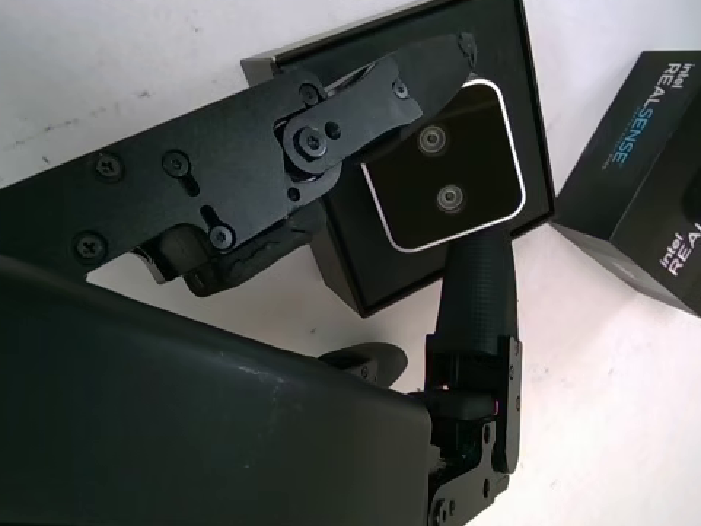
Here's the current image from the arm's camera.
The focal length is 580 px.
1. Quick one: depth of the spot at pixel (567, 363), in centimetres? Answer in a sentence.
The camera's distance to the spot at pixel (567, 363) comes out to 30.3 cm.
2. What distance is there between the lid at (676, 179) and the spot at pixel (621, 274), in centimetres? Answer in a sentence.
The vector from the lid at (676, 179) to the spot at pixel (621, 274) has a length of 6.3 cm.
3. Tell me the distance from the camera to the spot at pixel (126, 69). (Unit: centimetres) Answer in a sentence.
In camera coordinates, the spot at pixel (126, 69) has a depth of 17.8 cm.
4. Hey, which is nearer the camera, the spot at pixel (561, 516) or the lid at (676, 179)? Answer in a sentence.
Comparing the spot at pixel (561, 516) with the lid at (676, 179), the nearer to the camera is the lid at (676, 179).
